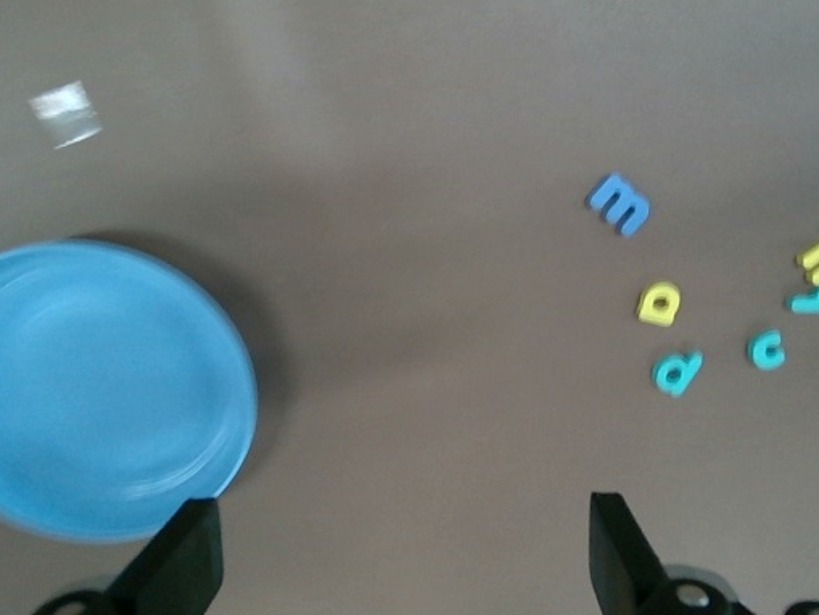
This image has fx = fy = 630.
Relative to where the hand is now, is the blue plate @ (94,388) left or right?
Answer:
left
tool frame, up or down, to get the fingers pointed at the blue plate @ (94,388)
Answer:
down
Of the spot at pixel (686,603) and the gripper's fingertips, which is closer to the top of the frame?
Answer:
the gripper's fingertips
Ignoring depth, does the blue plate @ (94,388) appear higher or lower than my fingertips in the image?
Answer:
higher
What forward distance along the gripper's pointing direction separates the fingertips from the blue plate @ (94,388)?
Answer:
~0.23 metres
